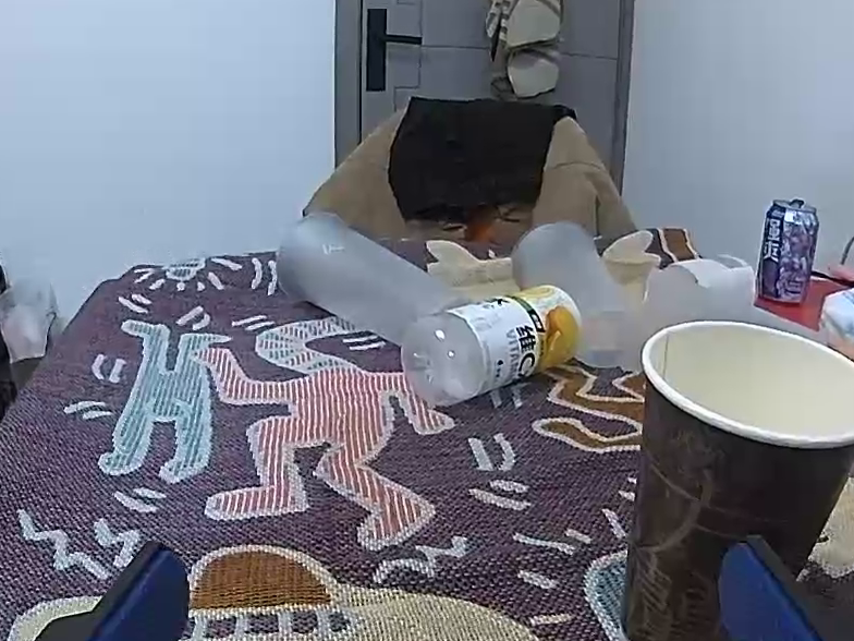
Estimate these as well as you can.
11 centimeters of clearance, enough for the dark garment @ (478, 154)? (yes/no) no
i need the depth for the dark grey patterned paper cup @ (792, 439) 17.5 centimeters
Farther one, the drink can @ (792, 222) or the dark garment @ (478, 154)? the dark garment
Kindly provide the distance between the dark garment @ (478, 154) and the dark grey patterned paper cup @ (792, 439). 104.6 centimeters
